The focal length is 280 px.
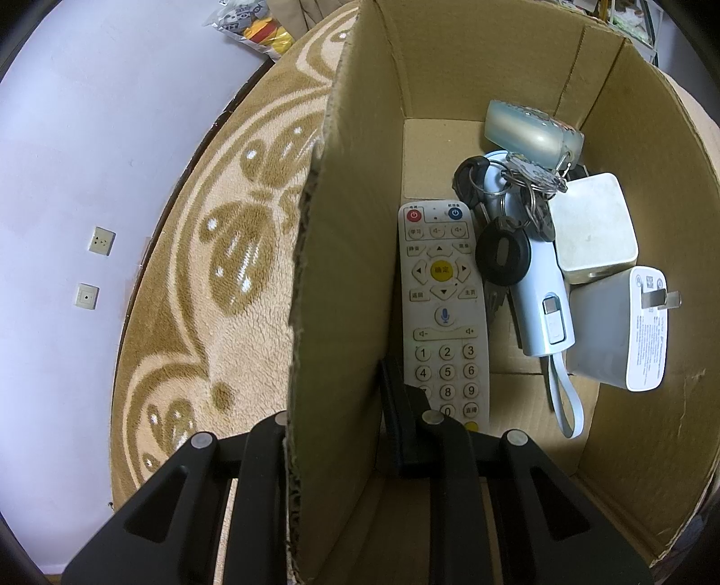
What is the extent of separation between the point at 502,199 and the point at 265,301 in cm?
15.7

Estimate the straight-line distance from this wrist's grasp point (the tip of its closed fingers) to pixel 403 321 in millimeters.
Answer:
31

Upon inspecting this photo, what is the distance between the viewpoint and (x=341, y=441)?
7.9 centimetres

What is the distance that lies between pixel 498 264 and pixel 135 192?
1.05 metres

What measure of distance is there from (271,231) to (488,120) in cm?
16.4

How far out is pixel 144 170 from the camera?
669 mm

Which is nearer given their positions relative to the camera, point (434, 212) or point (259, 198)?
point (434, 212)

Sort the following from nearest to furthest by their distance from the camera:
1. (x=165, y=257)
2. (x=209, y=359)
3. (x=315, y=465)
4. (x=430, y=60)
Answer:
(x=315, y=465) < (x=430, y=60) < (x=209, y=359) < (x=165, y=257)

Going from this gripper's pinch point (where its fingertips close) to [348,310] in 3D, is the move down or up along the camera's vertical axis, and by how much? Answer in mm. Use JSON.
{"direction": "up", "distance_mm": 30}

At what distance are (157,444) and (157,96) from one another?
98.8cm

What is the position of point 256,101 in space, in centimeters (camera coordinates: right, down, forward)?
(-11.8, -22.8, 25.5)

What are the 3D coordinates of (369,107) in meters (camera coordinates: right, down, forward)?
(0.005, -0.066, 0.083)

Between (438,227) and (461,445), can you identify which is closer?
(461,445)

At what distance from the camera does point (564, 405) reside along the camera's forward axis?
0.11 m

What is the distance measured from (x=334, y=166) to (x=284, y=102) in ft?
0.83

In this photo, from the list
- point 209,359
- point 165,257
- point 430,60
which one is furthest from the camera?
point 165,257

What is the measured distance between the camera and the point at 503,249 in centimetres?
10.9

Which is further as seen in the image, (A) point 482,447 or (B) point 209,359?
(B) point 209,359

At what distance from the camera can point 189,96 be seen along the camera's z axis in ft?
2.16

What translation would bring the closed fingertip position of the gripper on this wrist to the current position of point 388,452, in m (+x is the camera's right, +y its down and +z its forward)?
(0.018, 0.053, 0.005)

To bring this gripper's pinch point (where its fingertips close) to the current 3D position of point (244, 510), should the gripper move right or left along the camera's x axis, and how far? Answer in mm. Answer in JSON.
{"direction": "left", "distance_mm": 24}

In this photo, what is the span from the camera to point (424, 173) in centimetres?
15.7

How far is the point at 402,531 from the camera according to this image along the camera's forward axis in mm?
123

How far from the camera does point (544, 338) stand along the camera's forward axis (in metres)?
0.11

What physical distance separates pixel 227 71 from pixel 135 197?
22.95 inches

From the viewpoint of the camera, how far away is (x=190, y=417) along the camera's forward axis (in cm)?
19.4

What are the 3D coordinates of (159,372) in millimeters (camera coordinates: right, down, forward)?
(-197, 79, 219)
